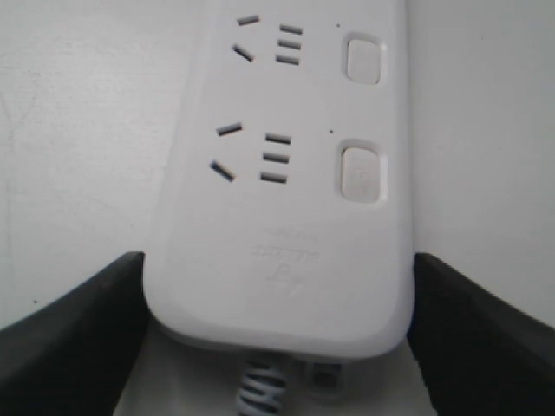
> Tell me the end-effector-frame translation to the power strip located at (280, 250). (Unit: centimetres)
0.1 centimeters left, 2.5 centimeters up, 1.6 centimeters back
